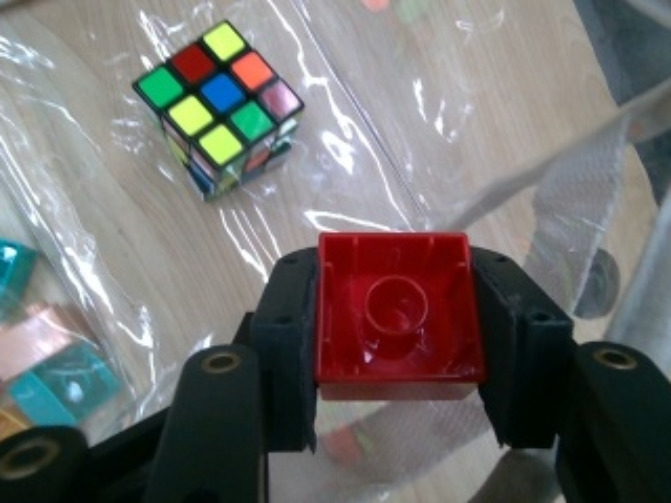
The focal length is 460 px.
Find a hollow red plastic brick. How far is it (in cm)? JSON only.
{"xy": [399, 351], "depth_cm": 9.1}
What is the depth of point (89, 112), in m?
0.249
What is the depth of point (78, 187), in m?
0.242
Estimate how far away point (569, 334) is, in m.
0.071
